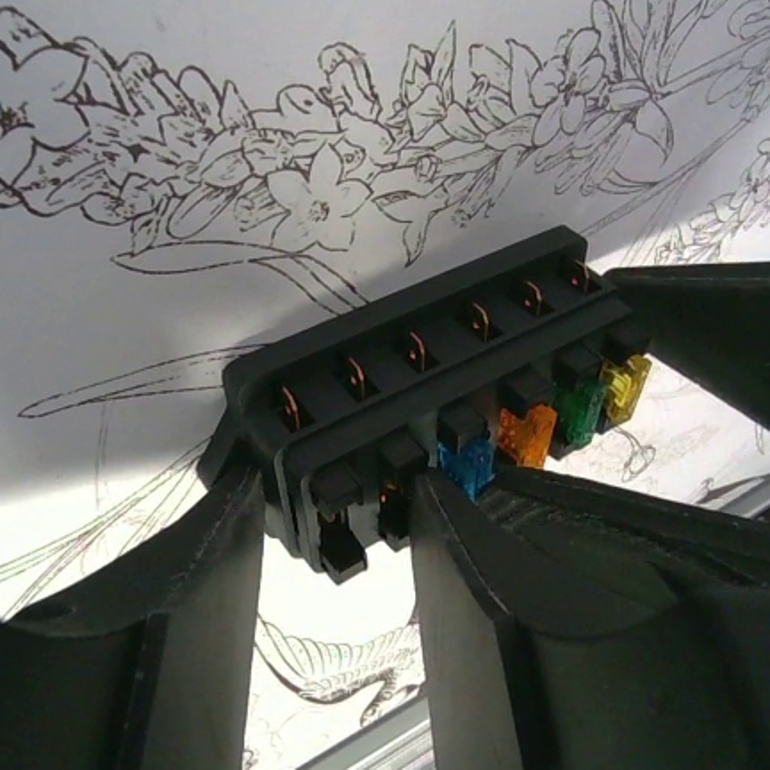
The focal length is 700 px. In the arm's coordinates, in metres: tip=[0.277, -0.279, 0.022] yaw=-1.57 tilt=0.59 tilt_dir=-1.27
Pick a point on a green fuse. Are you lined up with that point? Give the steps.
Green fuse: pixel (580, 409)
Where the gripper would land: (315, 478)
Offset right in the picture ~ 0.061 m
Offset up in the picture ~ 0.003 m
Picture right, in the arm's axes = (cos(yaw), sin(yaw)) = (cos(-1.57), sin(-1.57)) = (0.001, -1.000)
Picture up, in the arm's axes = (-sin(yaw), cos(yaw)) = (1.000, 0.001)
Move = offset right * picture right + offset up * picture up = 0.061 * (0.001, -1.000) + 0.003 * (1.000, 0.001) = (0.003, -0.061) m
New position = tip + move = (0.277, -0.279) + (0.003, -0.061) = (0.280, -0.340) m
Distance to move = sqrt(0.003**2 + (-0.061)**2) = 0.061 m
Lined up (within 0.02 m)? 0.061 >= 0.02, so no
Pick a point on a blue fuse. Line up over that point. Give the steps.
Blue fuse: pixel (469, 467)
Where the gripper would land: (315, 478)
Offset right in the picture ~ 0.028 m
Offset up in the picture ~ 0.003 m
Picture right, in the arm's axes = (cos(yaw), sin(yaw)) = (cos(-1.57), sin(-1.57)) = (0.001, -1.000)
Picture up, in the arm's axes = (-sin(yaw), cos(yaw)) = (1.000, 0.001)
Move = offset right * picture right + offset up * picture up = 0.028 * (0.001, -1.000) + 0.003 * (1.000, 0.001) = (0.003, -0.028) m
New position = tip + move = (0.277, -0.279) + (0.003, -0.028) = (0.280, -0.307) m
Distance to move = sqrt(0.003**2 + (-0.028)**2) = 0.028 m
Lined up to begin with (within 0.02 m)? 0.028 >= 0.02, so no
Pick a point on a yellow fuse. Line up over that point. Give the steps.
Yellow fuse: pixel (622, 378)
Where the gripper would land: (315, 478)
Offset right in the picture ~ 0.075 m
Offset up in the picture ~ 0.006 m
Picture right, in the arm's axes = (cos(yaw), sin(yaw)) = (cos(-1.57), sin(-1.57)) = (0.001, -1.000)
Picture up, in the arm's axes = (-sin(yaw), cos(yaw)) = (1.000, 0.001)
Move = offset right * picture right + offset up * picture up = 0.075 * (0.001, -1.000) + 0.006 * (1.000, 0.001) = (0.006, -0.075) m
New position = tip + move = (0.277, -0.279) + (0.006, -0.075) = (0.283, -0.354) m
Distance to move = sqrt(0.006**2 + (-0.075)**2) = 0.075 m
Lined up to begin with (within 0.02 m)? 0.075 >= 0.02, so no
